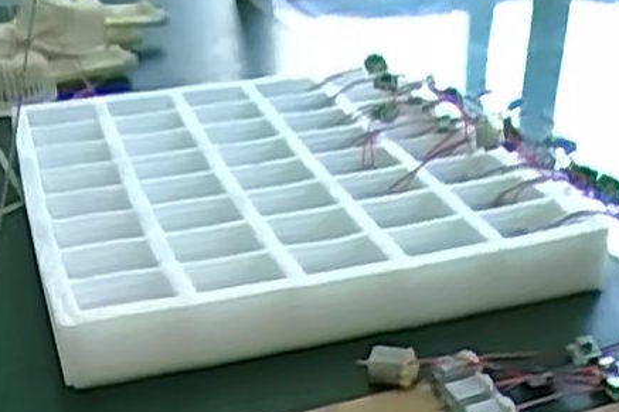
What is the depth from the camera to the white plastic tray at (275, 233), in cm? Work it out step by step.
Edges: (51, 326), (605, 225)
Actual span across the view ≈ 37.2 cm
Span in pixels = sqrt((605 - 51)^2 + (326 - 225)^2) = 563 px
Focal length ≈ 970 px
Depth = focal length * actual span / span in pixels = 970 * 37.2 / 563 = 64.1 cm
